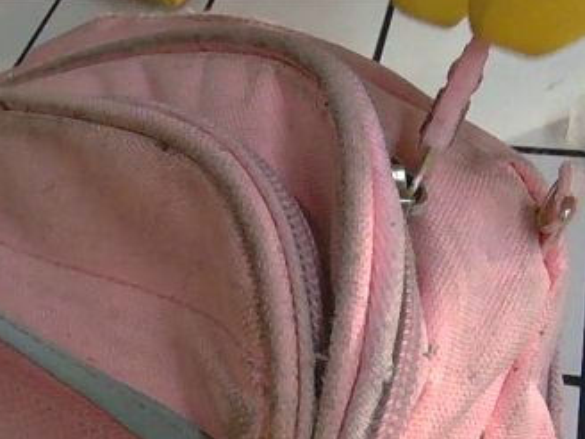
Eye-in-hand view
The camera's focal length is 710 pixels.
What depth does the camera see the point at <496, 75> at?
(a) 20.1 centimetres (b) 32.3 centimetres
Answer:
(b)
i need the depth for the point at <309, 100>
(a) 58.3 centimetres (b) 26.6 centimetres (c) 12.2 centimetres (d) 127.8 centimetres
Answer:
(c)
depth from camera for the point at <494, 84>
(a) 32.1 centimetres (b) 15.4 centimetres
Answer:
(a)
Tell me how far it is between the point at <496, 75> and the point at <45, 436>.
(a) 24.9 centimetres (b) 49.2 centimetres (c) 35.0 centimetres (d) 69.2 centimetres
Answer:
(a)
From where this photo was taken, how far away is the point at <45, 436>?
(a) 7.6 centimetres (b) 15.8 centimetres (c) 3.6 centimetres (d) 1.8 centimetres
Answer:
(b)
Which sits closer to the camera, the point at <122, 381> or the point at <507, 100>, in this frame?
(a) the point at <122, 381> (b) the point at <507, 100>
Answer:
(a)
